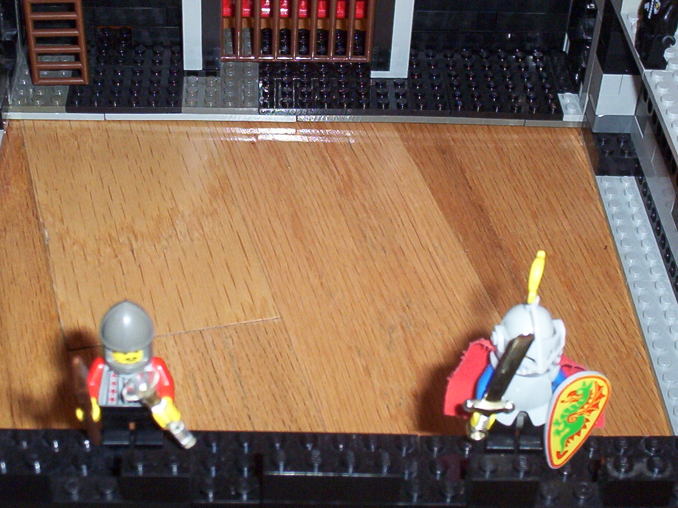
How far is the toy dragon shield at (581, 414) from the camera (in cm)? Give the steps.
Endpoints: (600, 373), (550, 466)
True size: about 2.5 cm
Size in pixels = sqrt((600 - 550)^2 + (466 - 373)^2) = 106 px
Focal length: about 1390 px
Depth = focal length * true size / size in pixels = 1390 * 2.5 / 106 = 32.8 cm
